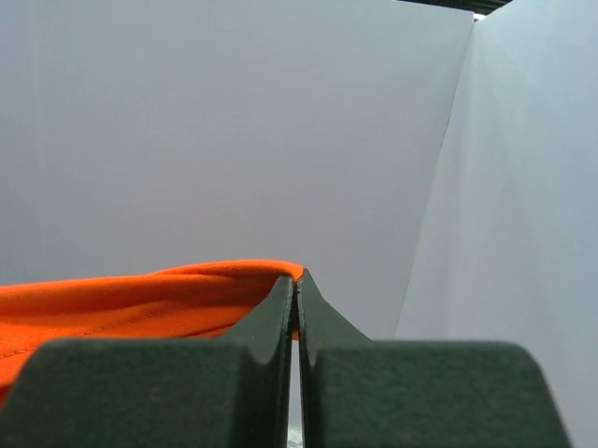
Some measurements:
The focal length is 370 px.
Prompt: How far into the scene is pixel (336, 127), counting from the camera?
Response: It's about 754 millimetres away.

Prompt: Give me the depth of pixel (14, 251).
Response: 806 millimetres from the camera.

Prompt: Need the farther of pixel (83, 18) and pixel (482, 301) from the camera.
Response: Pixel (83, 18), it's more distant.

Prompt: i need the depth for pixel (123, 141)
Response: Roughly 750 millimetres.

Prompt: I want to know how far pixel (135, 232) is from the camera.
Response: It's about 803 millimetres away.

